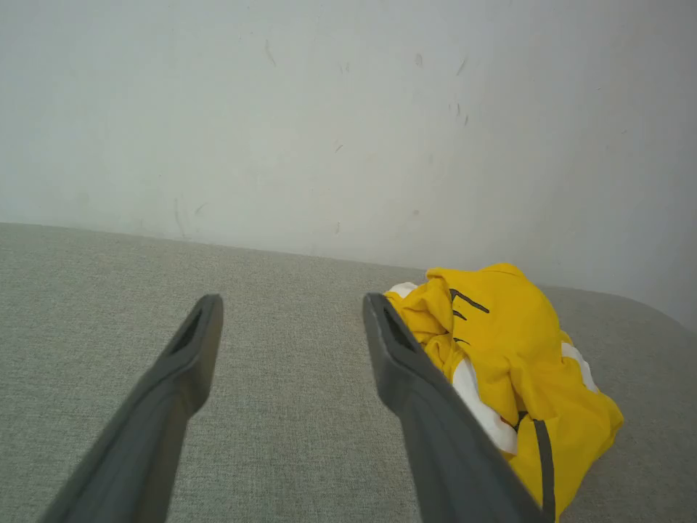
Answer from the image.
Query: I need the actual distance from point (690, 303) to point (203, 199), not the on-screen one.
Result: 1058mm
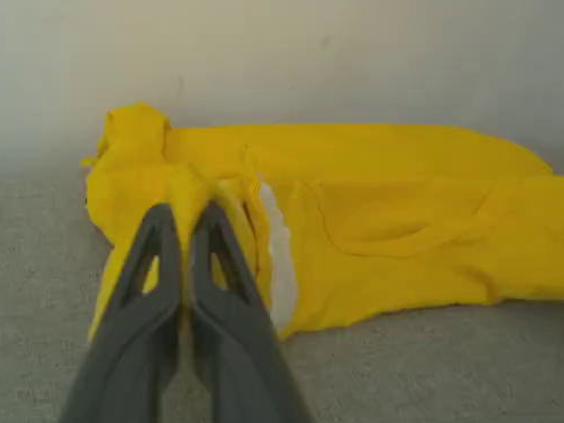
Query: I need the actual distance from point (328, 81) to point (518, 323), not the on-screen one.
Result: 277mm
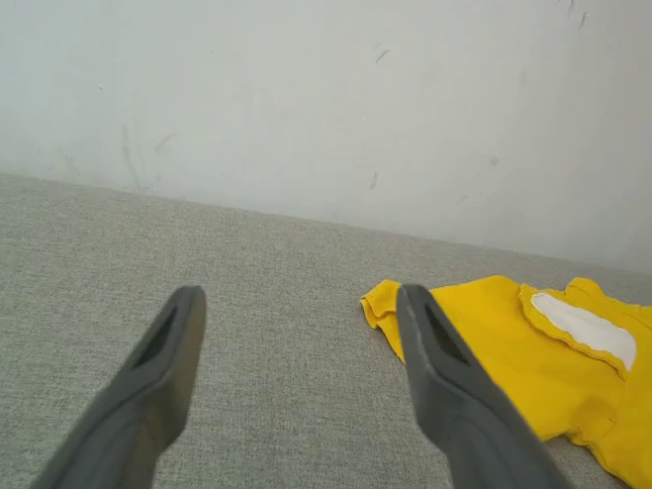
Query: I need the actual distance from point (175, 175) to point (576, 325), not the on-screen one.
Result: 398mm
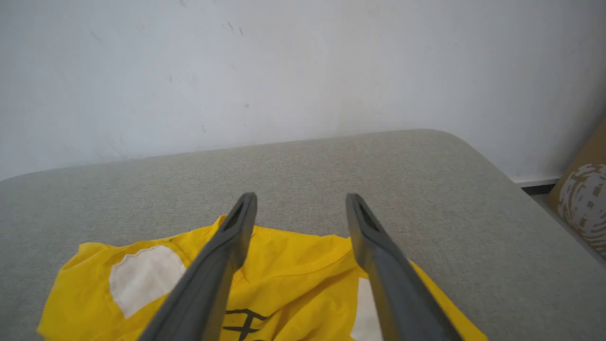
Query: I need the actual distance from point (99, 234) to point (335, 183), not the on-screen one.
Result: 325mm
